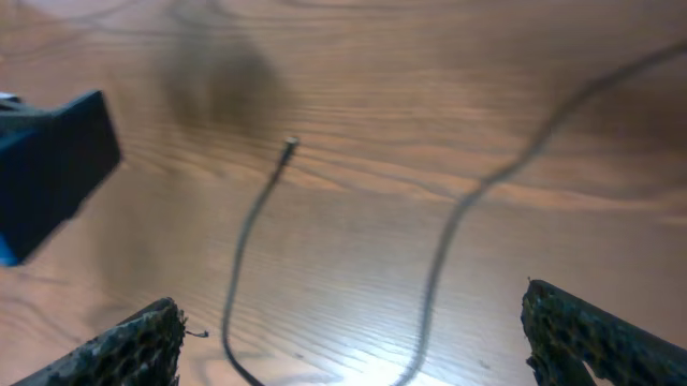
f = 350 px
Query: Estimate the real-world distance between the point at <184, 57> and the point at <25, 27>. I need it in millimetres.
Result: ~503 mm
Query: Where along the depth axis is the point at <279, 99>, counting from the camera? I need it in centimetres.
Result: ~41.1 cm
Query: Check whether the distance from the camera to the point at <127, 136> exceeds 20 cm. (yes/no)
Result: yes
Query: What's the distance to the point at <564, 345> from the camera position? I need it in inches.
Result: ~3.1 in
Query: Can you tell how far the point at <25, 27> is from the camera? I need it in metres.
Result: ~0.715 m
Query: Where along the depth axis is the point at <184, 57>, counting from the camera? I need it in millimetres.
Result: ~494 mm
